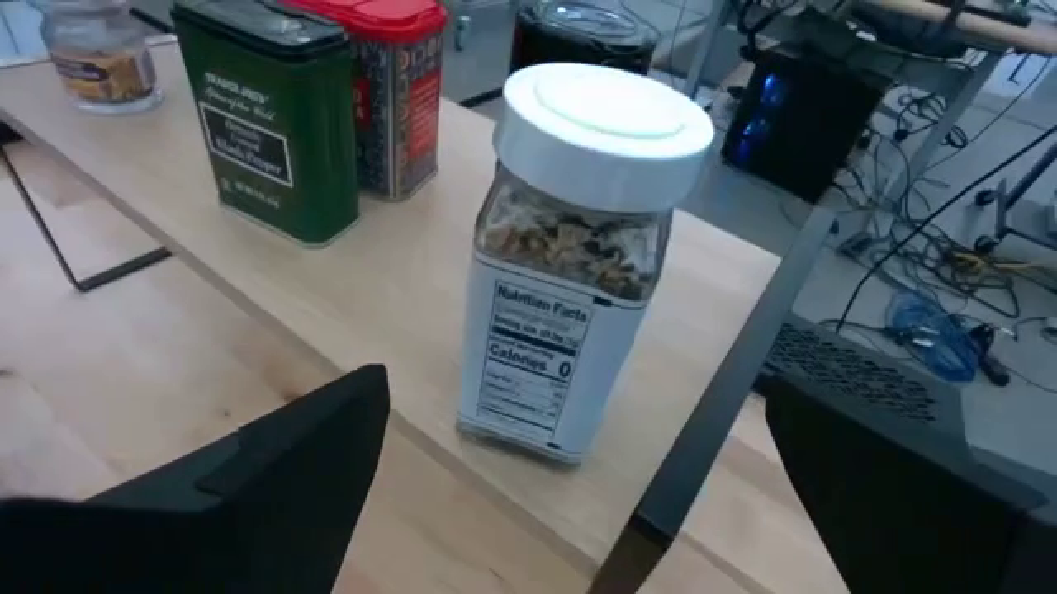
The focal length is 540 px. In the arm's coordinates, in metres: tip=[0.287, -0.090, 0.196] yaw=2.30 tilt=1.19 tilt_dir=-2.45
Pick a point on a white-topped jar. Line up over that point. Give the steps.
White-topped jar: at (603, 137)
Spot straight below the gripper: (542, 534)
Gap right in the picture ≈ -0.002 m
Gap up in the picture ≈ 0.026 m
Picture right, in the arm's axes = (cos(yaw), sin(yaw)) = (cos(2.30), sin(2.30)) = (-0.666, 0.746)
Picture up, in the arm's axes = (-sin(yaw), cos(yaw)) = (-0.746, -0.666)
Move = gap right × picture right + gap up × picture up = -0.002 × (-0.666, 0.746) + 0.026 × (-0.746, -0.666) = (-0.018, -0.019) m
Target = tip + move = (0.287, -0.090) + (-0.018, -0.019) = (0.269, -0.109) m
Distance to move = √((-0.018)² + (-0.019)²) = 0.026 m
Lined up to begin with (within 0.02 m)? 0.026 ≥ 0.02, so no
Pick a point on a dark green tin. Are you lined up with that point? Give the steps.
Dark green tin: at (266, 51)
Spot straight below the gripper: (542, 534)
Gap right in the picture ≈ -0.102 m
Gap up in the picture ≈ 0.118 m
Picture right, in the arm's axes = (cos(yaw), sin(yaw)) = (cos(2.30), sin(2.30)) = (-0.666, 0.746)
Picture up, in the arm's axes = (-sin(yaw), cos(yaw)) = (-0.746, -0.666)
Move = gap right × picture right + gap up × picture up = -0.102 × (-0.666, 0.746) + 0.118 × (-0.746, -0.666) = (-0.020, -0.155) m
Target = tip + move = (0.287, -0.090) + (-0.020, -0.155) = (0.267, -0.245) m
Distance to move = √((-0.020)² + (-0.155)²) = 0.156 m
Lined up (within 0.02 m)? 0.156 ≥ 0.02, so no
